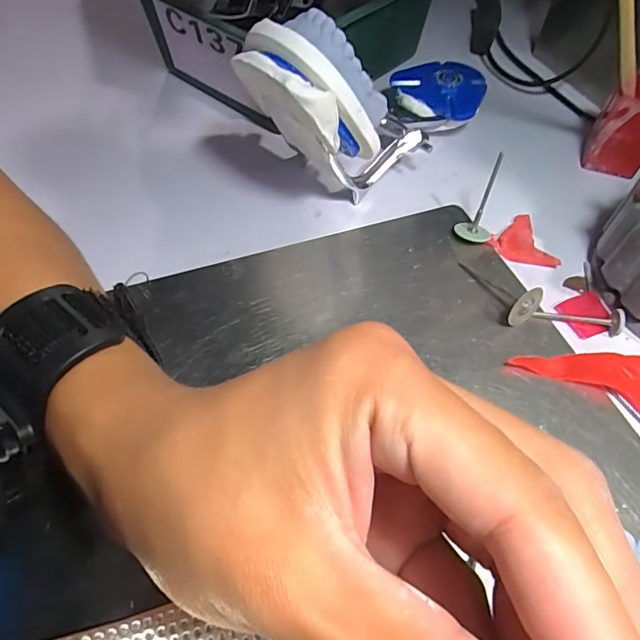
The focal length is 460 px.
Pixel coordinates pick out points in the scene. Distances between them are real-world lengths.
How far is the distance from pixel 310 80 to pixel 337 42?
23mm

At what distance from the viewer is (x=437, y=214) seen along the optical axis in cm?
27.2

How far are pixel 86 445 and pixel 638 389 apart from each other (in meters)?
0.22

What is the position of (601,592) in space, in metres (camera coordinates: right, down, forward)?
(0.046, 0.045, 0.076)

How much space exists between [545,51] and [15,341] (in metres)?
0.43

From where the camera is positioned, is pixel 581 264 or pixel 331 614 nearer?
pixel 331 614

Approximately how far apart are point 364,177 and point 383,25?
4.94 inches

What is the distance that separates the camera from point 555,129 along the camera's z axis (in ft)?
1.06

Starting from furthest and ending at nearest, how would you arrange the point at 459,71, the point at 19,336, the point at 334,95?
the point at 459,71 → the point at 334,95 → the point at 19,336

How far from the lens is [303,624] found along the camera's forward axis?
3.65 inches

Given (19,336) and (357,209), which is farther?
(357,209)

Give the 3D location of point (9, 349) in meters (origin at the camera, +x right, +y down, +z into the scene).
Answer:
(-0.100, 0.010, 0.149)

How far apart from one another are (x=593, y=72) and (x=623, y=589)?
14.76 inches

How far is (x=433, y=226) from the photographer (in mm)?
266

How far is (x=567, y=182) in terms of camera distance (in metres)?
0.29

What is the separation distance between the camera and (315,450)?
10.3 centimetres

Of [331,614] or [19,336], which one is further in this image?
[19,336]

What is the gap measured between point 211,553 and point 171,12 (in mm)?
325

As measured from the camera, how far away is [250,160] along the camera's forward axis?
30.3 centimetres

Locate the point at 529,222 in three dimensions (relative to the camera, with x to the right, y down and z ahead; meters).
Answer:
(0.121, -0.056, 0.265)

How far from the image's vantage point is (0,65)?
3.352ft

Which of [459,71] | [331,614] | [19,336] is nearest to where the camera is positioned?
[331,614]

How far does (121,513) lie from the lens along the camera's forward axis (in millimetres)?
116
